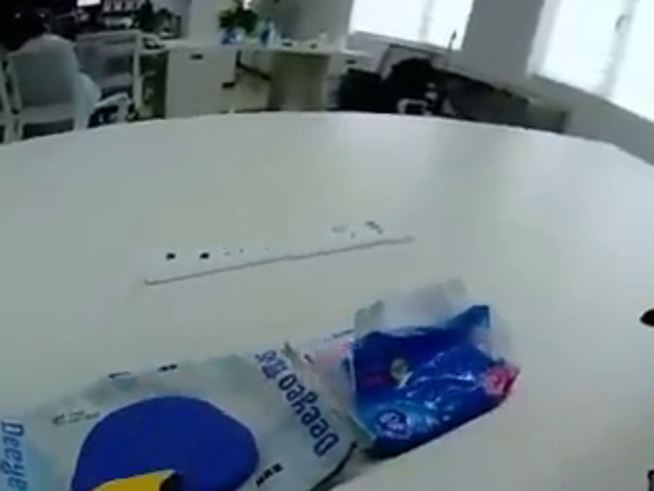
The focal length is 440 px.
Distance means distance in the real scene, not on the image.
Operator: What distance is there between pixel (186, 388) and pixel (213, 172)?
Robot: 0.412 m
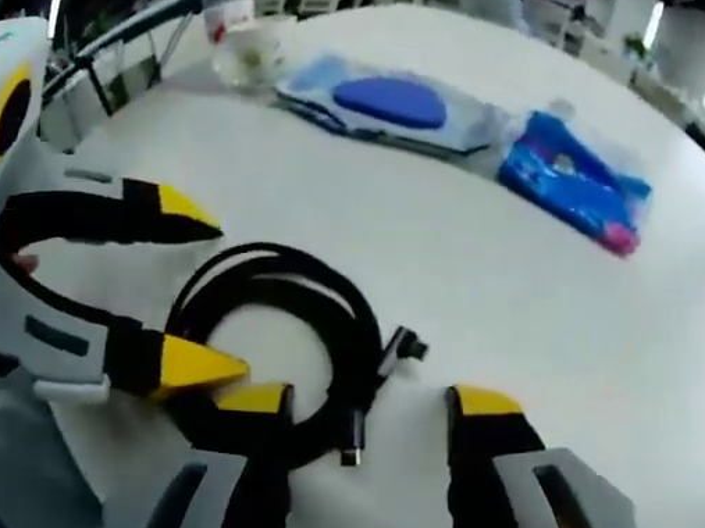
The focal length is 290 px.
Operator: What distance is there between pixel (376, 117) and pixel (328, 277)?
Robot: 0.159 m
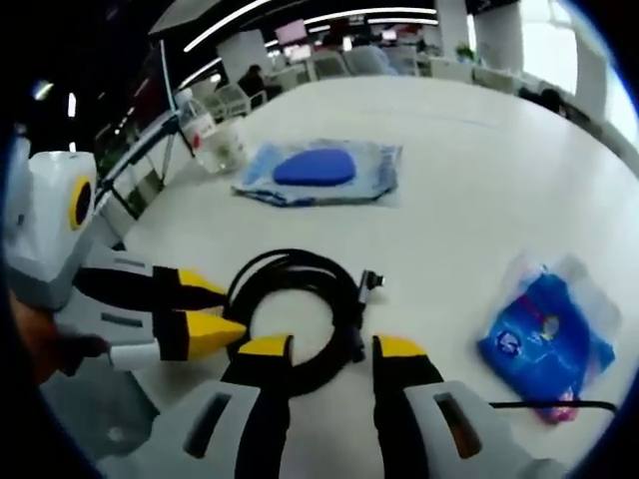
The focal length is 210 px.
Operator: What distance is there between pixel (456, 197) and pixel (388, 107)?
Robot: 0.323 m
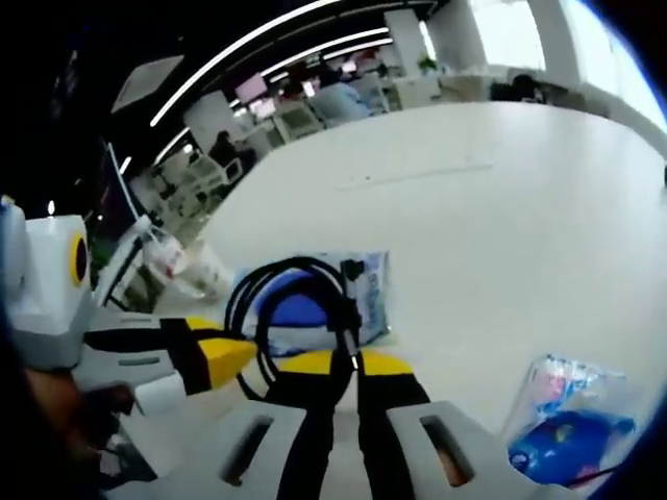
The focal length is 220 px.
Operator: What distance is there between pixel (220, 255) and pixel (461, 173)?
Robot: 0.483 m
